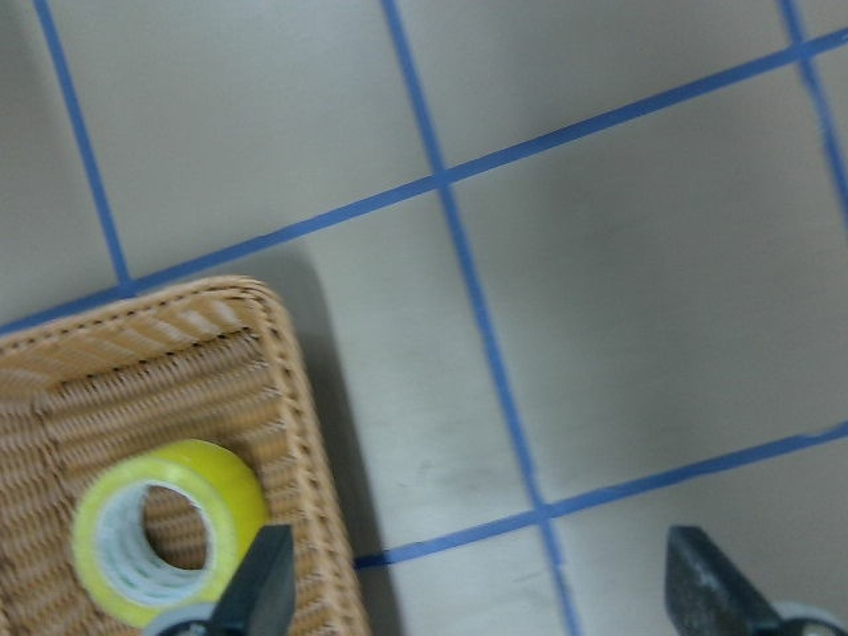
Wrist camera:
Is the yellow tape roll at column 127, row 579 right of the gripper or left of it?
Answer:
left
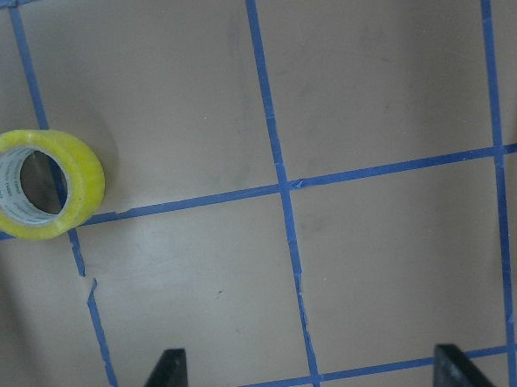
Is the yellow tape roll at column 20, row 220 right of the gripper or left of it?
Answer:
left
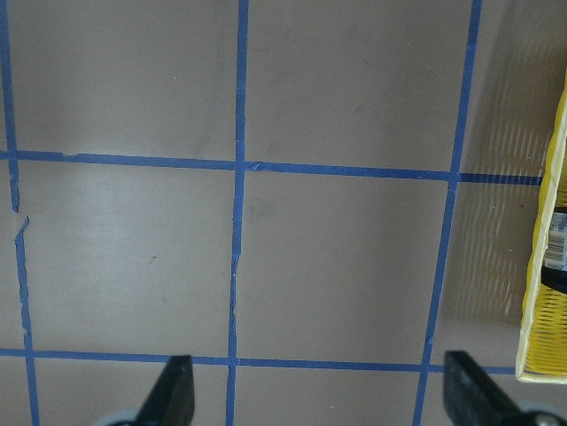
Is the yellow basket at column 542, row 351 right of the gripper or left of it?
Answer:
right
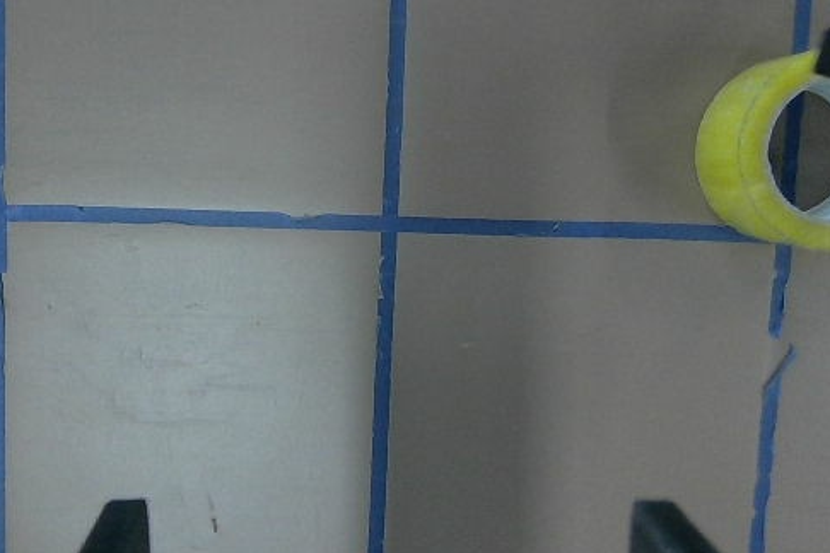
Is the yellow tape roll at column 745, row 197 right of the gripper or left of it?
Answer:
right
